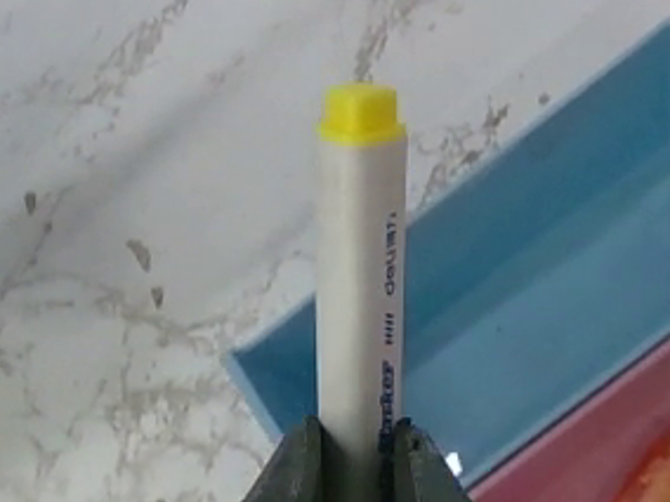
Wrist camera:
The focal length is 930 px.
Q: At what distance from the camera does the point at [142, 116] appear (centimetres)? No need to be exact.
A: Approximately 40cm.
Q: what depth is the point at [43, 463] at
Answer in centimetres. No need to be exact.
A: Roughly 36cm.
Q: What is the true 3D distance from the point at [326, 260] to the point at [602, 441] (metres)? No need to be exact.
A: They're about 0.19m apart.
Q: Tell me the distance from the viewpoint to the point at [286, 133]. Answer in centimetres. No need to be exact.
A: Approximately 38cm.
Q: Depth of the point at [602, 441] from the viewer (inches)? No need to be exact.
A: That's 12in.
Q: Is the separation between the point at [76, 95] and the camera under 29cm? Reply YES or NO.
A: NO
